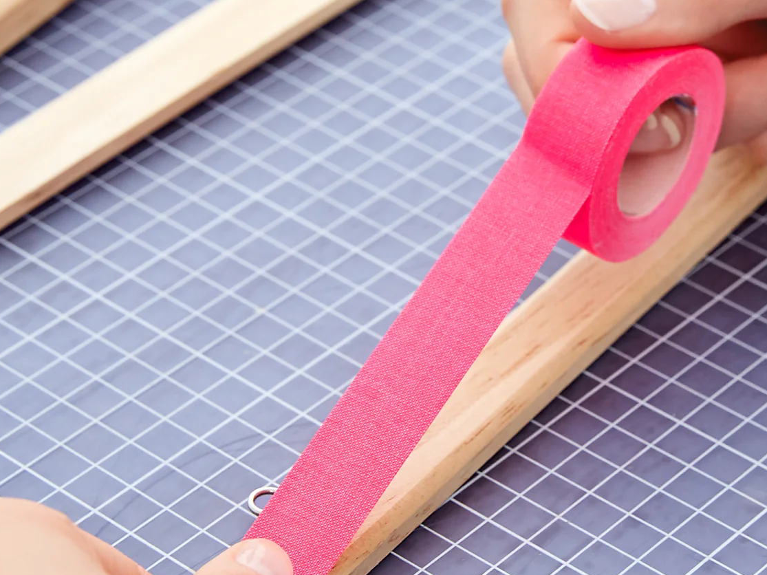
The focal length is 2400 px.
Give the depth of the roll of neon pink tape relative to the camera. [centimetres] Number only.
43.7
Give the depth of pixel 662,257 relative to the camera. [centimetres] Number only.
47.2
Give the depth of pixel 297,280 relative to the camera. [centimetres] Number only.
47.2
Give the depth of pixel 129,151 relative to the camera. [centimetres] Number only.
49.9
